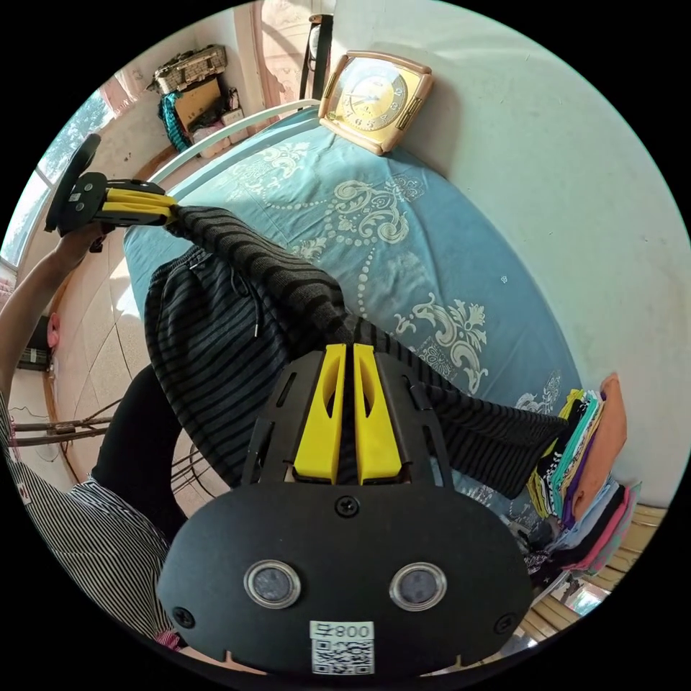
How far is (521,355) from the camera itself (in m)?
0.43

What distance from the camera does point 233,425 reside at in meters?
0.37

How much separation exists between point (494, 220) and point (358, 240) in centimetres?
49.1

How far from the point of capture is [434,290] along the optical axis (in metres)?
0.44

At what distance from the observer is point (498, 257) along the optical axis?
45.4cm

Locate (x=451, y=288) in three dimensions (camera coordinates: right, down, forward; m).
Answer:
(0.260, -0.154, 0.441)

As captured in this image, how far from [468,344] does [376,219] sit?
1.270 feet

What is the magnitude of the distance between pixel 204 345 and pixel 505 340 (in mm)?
730

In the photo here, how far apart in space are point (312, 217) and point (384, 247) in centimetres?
20.1

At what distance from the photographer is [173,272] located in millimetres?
365

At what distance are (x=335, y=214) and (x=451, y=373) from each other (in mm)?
487

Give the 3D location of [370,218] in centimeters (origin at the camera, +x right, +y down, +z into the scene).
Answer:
(6.4, -34.3, 45.1)

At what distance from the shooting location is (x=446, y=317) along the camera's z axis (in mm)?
434

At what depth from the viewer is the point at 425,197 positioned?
1.528 feet

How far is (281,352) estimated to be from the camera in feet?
1.18

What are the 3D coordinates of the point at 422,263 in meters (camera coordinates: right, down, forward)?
(0.187, -0.216, 0.444)

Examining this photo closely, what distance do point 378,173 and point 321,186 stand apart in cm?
18.5

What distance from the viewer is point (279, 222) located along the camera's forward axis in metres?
0.44
